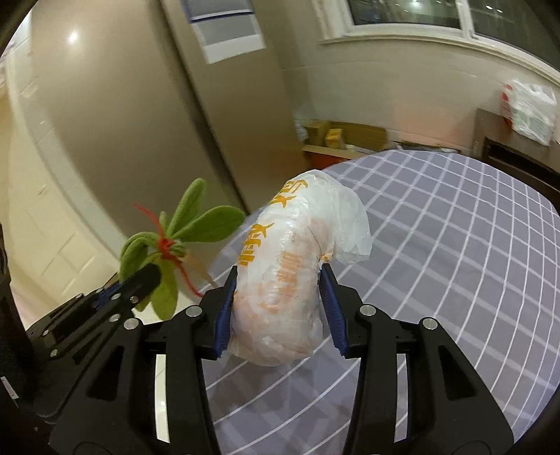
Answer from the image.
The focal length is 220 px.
Prompt: Length of the straight line joining pixel (263, 297) and the round table @ (455, 252)?
Response: approximately 21.0 centimeters

Prompt: Now find how far pixel (122, 97) is from pixel (158, 53).
Response: approximately 17.9 centimeters

Prompt: Out of the round table @ (455, 252) and pixel (122, 97), which one is the farther away?
Response: pixel (122, 97)

Prompt: Depth estimate for pixel (263, 297), please.
Response: approximately 8.8 centimeters

Prompt: Find the real distance, not the image one, between pixel (410, 53) and pixel (168, 268).
Response: approximately 118.0 centimeters

Prompt: What's the range from the camera to pixel (168, 268)?
Response: approximately 15.4 centimeters

Prompt: Give the depth of pixel (158, 53) relative to the camera.
Response: approximately 44.2 centimeters

Prompt: Work out which of pixel (117, 112) and pixel (410, 53) is closer to the camera.
Response: pixel (117, 112)

